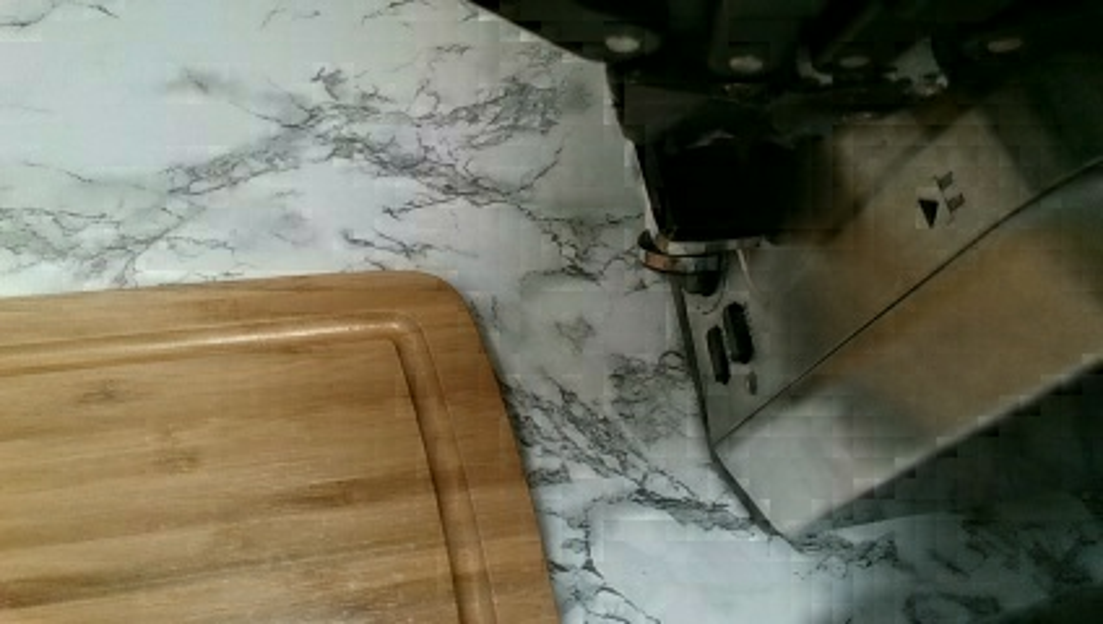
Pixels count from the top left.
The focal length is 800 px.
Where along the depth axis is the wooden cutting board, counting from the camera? 9.1 inches
